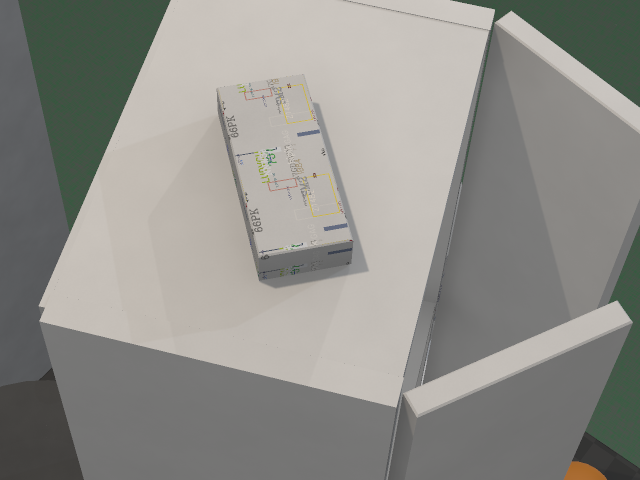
A gripper closing on the box near 283,177 needs an opening of about 1.9 inches.
